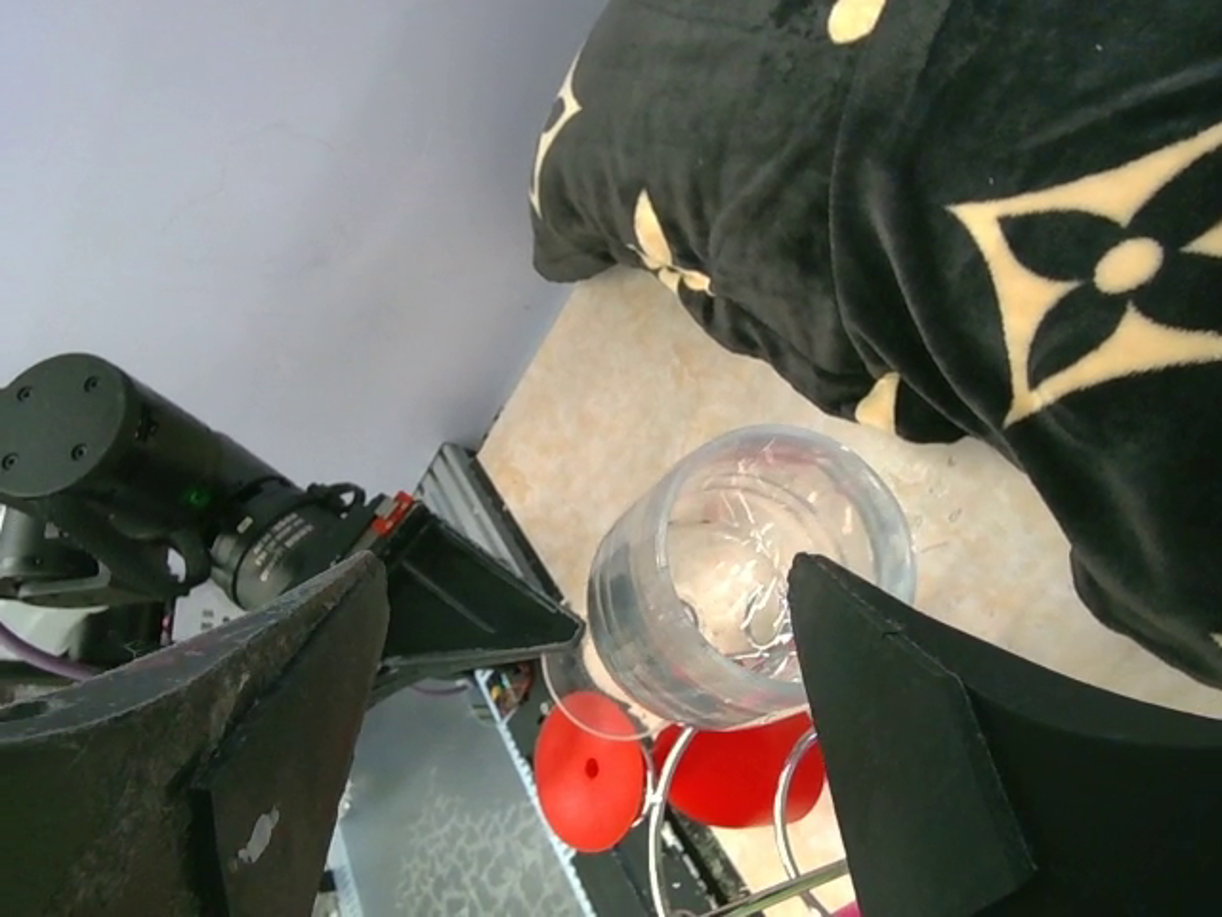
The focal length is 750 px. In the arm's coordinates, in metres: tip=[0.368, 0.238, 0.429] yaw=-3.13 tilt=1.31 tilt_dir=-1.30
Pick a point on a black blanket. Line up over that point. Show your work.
Black blanket: pixel (944, 209)
Going straight down, the gripper lands at: (649, 578)
Offset right in the image ≈ 0.021 m
Offset up in the image ≈ 0.197 m
Image right, in the arm's axes = (cos(yaw), sin(yaw)) = (cos(-3.13), sin(-3.13)) = (-1.000, -0.012)
Image up, in the arm's axes = (-sin(yaw), cos(yaw)) = (0.012, -1.000)
Move = offset right × image right + offset up × image up = 0.021 × (-1.000, -0.012) + 0.197 × (0.012, -1.000) = (-0.019, -0.197) m
Goal = tip + move = (0.368, 0.238) + (-0.019, -0.197) = (0.349, 0.041) m
Length of the move = √((-0.019)² + (-0.197)²) = 0.198 m
Already lined up (within 0.02 m)? 0.198 ≥ 0.02, so no
